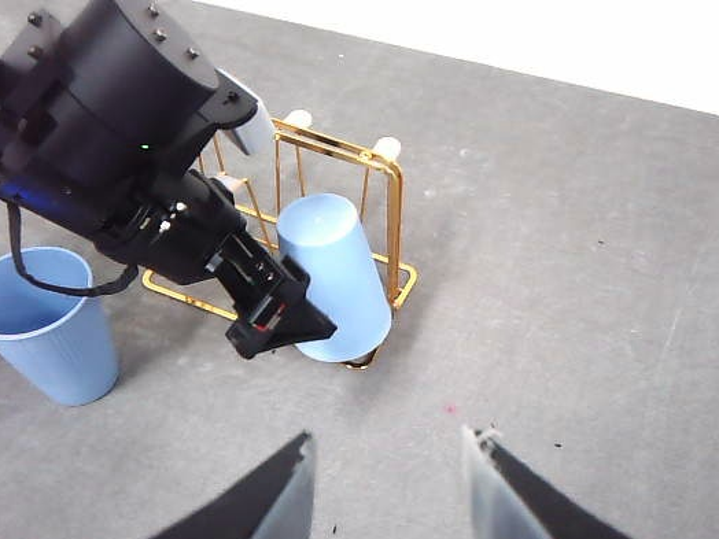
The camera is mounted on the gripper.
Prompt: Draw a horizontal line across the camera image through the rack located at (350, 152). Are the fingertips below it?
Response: Yes

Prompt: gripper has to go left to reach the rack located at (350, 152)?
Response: Yes

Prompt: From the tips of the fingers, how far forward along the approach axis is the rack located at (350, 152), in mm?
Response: 324 mm

